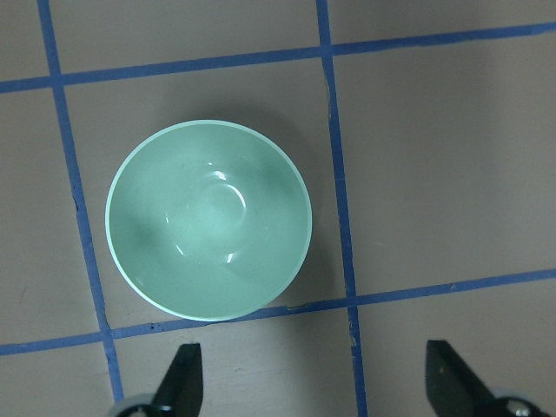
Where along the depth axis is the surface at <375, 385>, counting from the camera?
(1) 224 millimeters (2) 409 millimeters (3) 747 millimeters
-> (2)
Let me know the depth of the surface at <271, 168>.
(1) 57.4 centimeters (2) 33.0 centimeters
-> (2)
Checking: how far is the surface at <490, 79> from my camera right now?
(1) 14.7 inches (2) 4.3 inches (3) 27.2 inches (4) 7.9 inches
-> (1)
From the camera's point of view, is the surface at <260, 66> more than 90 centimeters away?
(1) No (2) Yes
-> (1)
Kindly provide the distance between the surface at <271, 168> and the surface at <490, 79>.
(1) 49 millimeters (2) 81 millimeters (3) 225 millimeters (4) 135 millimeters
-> (3)
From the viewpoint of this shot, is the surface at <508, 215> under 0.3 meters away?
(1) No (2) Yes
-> (1)
